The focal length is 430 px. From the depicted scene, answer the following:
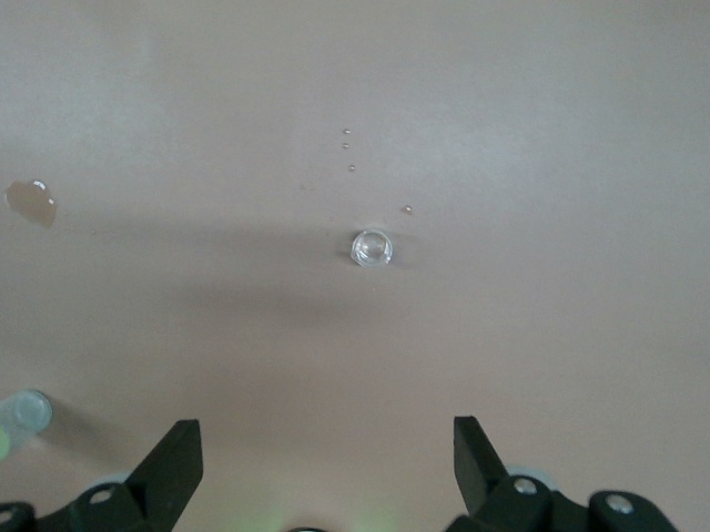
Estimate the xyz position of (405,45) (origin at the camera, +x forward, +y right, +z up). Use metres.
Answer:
(0.556, 0.062, 0.289)

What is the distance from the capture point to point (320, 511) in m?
0.700

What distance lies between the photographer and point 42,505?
2.382ft

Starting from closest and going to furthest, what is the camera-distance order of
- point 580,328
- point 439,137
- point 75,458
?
point 439,137
point 580,328
point 75,458

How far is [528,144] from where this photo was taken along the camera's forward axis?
1.872 feet

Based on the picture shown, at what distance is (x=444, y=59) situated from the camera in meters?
0.557

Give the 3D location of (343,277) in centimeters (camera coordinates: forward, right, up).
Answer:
(62.1, -2.1, -1.4)

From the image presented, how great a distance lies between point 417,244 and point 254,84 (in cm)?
31.1

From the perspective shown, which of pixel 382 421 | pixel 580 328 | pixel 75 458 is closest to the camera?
pixel 580 328

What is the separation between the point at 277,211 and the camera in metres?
0.609

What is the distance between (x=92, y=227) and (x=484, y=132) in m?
0.577

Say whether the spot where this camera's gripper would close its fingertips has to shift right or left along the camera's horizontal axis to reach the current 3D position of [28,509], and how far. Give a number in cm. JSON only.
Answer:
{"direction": "left", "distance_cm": 7.0}

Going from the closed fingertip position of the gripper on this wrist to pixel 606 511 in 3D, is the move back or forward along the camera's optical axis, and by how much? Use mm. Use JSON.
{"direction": "back", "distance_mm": 70}

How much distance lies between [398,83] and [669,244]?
0.430m

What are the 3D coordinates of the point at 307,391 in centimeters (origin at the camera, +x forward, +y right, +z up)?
(65.9, -7.7, -19.1)

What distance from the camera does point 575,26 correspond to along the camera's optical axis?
1.770ft

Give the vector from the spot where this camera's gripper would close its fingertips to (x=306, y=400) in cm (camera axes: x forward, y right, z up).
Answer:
(49.8, -6.8, -14.6)

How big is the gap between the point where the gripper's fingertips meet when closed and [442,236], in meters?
0.467

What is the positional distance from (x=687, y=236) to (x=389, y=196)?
410mm

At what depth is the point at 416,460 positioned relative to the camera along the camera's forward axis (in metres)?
0.671

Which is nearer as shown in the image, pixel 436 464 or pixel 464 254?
pixel 464 254

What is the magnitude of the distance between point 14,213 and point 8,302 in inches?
5.55

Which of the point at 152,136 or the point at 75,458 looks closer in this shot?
the point at 152,136

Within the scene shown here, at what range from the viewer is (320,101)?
0.577 meters

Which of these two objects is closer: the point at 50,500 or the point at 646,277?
the point at 646,277

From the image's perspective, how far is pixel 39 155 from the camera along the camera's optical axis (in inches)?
24.16

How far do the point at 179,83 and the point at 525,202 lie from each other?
1.641ft
